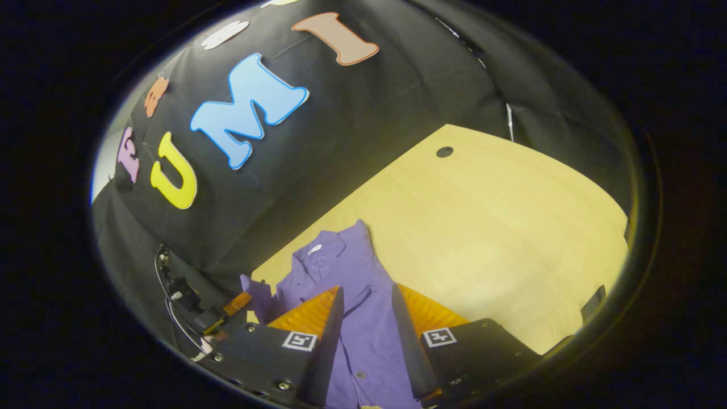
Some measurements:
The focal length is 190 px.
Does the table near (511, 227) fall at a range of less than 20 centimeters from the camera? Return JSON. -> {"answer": false}
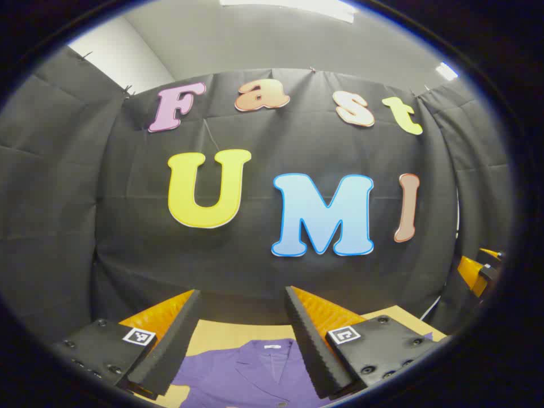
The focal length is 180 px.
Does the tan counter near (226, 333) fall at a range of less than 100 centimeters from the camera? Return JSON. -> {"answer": true}
